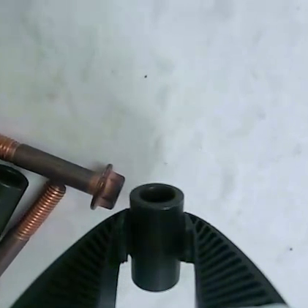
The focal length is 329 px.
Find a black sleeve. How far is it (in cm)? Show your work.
Pixel: (157, 237)
Endpoints: (154, 291), (159, 184)
Apparent span = √((159 − 154)² + (291 − 184)²) = 107 px
Real span ≈ 4.0 cm
Distance = focal length × real span / apparent span = 329 × 4.0 / 107 = 12.3 cm
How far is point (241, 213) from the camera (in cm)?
15.5
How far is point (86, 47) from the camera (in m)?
0.13
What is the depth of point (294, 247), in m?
0.16
